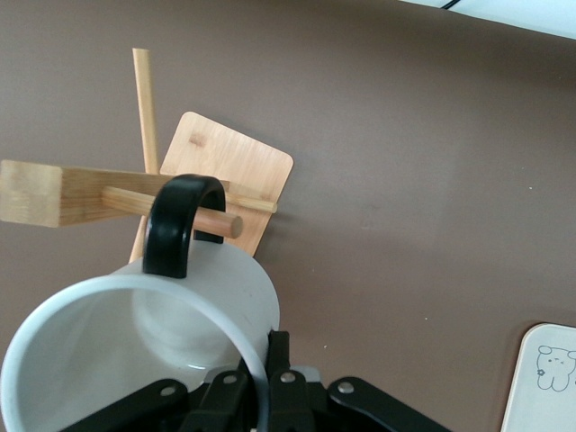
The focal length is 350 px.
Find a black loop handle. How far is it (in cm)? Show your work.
Pixel: (186, 193)
Edge pixels: (149, 272), (206, 176)
Apparent size = √((206 - 149)² + (272 - 176)²) = 112 px
True size ≈ 4.2 cm
Distance = focal length · true size / apparent size = 350 · 4.2 / 112 = 13.1 cm
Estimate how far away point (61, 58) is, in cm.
46.1
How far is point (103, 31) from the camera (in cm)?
45.6
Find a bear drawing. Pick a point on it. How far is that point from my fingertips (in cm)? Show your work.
Where the fingertips would meet: pixel (268, 351), depth ≈ 16.4 cm
Bear drawing: pixel (556, 362), depth ≈ 48.1 cm
Ahead = object depth - fingertip depth = 48.1 - 16.4 = 31.7 cm
Right of the fingertips ≈ 37.9 cm
Down from the fingertips ≈ 13.6 cm
Distance = √(ahead² + right² + down²) = √(31.7² + 37.9² + 13.6²) = 51.2 cm
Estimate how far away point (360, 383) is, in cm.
11.1
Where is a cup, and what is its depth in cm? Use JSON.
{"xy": [202, 308], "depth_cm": 11.6}
